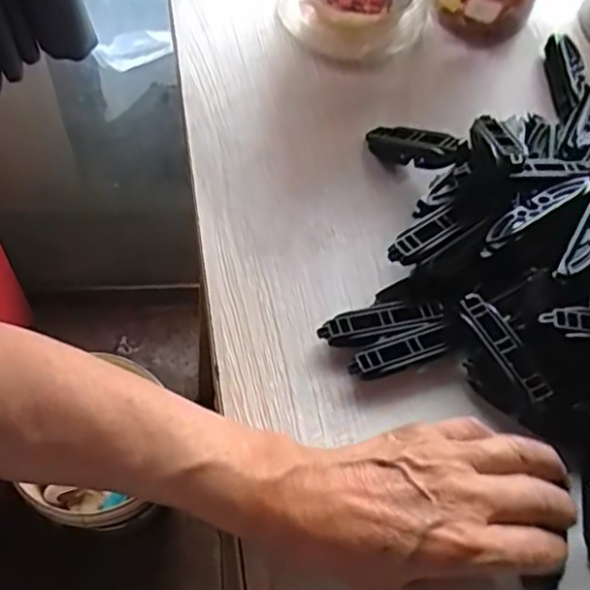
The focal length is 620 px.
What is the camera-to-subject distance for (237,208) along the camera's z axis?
468mm

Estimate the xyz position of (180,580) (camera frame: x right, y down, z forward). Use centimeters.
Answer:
(-19.5, 48.8, 96.3)

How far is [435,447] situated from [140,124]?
3.092 feet

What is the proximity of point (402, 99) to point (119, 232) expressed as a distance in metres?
0.861

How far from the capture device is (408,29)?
570mm

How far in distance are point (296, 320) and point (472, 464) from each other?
0.498ft

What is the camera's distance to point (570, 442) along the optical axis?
384 mm

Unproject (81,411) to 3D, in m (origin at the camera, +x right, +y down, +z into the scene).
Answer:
(-0.113, 0.062, 0.306)

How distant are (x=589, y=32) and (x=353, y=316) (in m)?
0.342

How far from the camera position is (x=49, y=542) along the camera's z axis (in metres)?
0.941

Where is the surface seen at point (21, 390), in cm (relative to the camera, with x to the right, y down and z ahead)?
(-14.3, 5.0, 30.0)

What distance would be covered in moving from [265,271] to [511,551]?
0.774 feet

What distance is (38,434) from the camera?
0.298 m

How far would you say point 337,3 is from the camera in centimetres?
53.3

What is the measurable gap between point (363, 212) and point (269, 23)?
20.4cm

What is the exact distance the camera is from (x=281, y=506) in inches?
12.02

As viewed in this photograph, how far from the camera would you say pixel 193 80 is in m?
0.521

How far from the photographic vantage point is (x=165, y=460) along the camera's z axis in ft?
1.004
